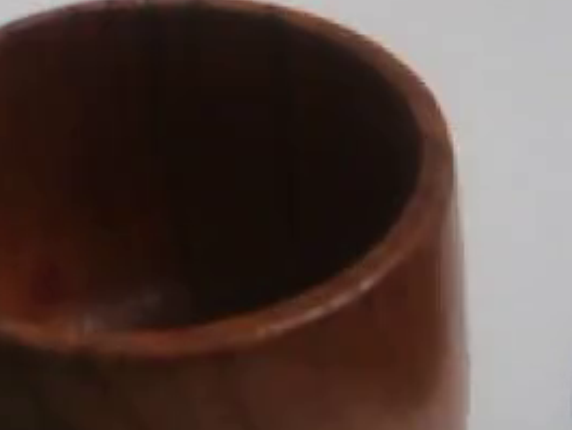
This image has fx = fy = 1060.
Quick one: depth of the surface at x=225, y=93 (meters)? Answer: 0.147 m
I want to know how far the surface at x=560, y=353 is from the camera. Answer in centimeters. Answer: 20.5 cm
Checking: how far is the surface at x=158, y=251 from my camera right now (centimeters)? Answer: 16.3 cm
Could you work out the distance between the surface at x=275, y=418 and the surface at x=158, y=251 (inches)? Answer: 2.6 in
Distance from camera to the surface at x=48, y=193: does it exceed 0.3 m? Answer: No
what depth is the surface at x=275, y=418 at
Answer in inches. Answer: 3.9 in
